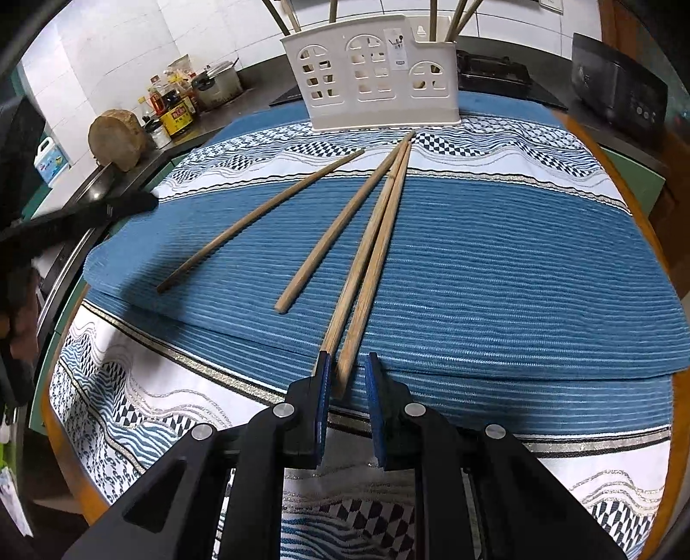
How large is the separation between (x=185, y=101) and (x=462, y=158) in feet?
3.64

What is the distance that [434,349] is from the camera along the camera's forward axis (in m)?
0.12

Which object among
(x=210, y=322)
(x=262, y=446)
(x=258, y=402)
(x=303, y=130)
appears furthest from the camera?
(x=303, y=130)

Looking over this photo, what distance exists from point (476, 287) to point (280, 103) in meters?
0.68

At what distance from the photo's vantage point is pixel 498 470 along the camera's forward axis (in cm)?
4.6

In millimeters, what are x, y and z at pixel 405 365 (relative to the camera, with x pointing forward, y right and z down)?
(124, 30, 42)

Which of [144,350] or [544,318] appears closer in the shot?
[544,318]

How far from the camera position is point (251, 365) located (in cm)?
14.6

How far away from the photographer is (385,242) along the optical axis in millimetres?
165

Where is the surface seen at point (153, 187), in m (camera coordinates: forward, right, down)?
(0.700, -0.653, -0.328)

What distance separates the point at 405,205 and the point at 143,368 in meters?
0.25

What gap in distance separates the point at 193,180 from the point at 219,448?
38.7cm

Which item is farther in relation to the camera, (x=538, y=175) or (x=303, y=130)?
(x=303, y=130)

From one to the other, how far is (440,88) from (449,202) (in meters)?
0.17

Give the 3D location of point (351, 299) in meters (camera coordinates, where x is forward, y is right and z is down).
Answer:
(0.149, 0.003, 0.011)

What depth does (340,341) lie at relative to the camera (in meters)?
0.14

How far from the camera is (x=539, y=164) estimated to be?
0.19 m

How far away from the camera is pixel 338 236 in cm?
18.4

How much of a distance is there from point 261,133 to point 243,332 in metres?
0.35

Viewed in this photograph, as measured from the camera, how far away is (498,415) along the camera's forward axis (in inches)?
3.88

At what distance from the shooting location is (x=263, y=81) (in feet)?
2.92

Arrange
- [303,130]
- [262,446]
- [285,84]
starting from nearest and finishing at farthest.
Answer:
[262,446], [303,130], [285,84]
